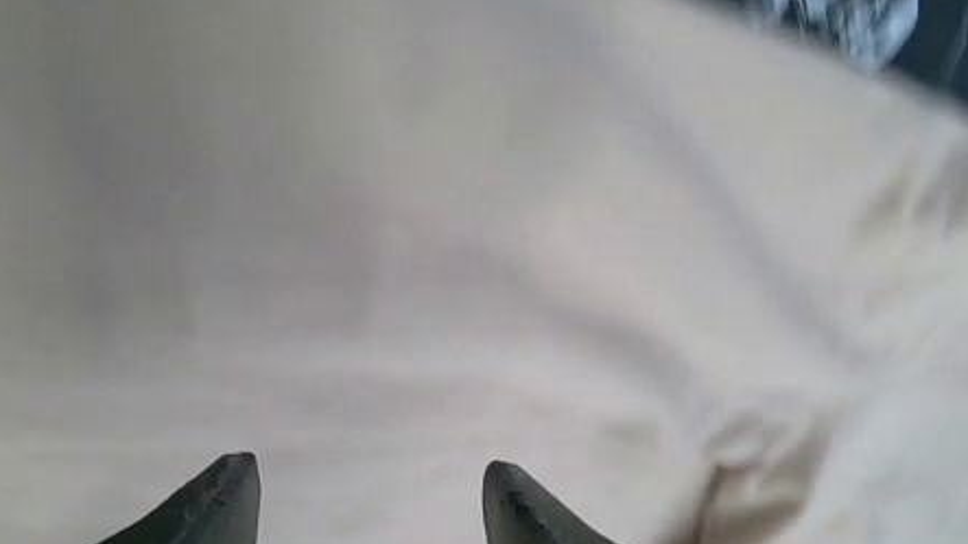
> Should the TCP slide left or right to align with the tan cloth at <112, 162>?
The answer is left.
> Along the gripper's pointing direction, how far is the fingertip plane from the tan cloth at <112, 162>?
About 43 millimetres, forward only.
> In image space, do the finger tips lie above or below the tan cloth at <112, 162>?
The finger tips appear below the tan cloth at <112, 162> in the camera image.
